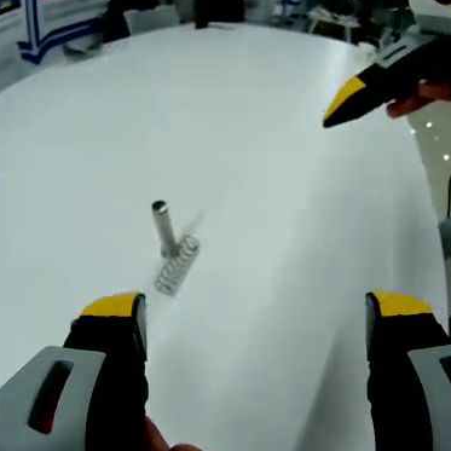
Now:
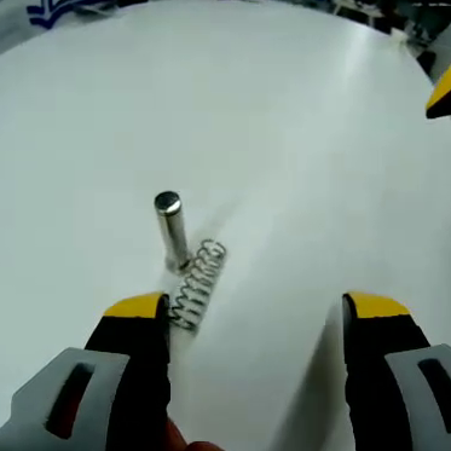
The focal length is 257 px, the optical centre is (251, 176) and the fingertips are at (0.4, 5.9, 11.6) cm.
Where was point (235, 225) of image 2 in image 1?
[209, 225]
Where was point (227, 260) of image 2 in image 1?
[200, 252]
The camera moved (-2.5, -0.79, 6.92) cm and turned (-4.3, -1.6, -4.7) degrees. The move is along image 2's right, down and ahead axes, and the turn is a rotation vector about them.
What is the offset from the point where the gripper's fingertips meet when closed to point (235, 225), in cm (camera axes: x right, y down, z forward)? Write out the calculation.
In image 1: (209, 225)
Lens distortion: small
Without the rotation = (209, 225) rotated by (4.3, 1.6, 4.7) degrees = (214, 202)
Disparity in y = 202 − 225 = -23 px
Pixels from centre = 202 − 176 = 26 px
Depth = (focal length × move down − pixels from centre × move ahead) ÷ disparity = (257 × (-0.79) − 26 × 6.92) ÷ (-23) = (-203.03 − 179.92) ÷ (-23) = -382.95 ÷ (-23) = 16.6 cm
Right of the camera = (x − centre x) × depth ÷ focal length = (235 − 251) × 16.6 ÷ 257 = -1.0 cm
Down from the camera = (y − centre y) × depth ÷ focal length = (225 − 176) × 16.6 ÷ 257 = 3.2 cm
From the fingertips = (right, down, depth) − fingertips = (-1.0, 3.2, 16.6) − (0.4, 5.9, 11.6) = (-1.4, -2.7, 5.0) cm
Between the fingers? no
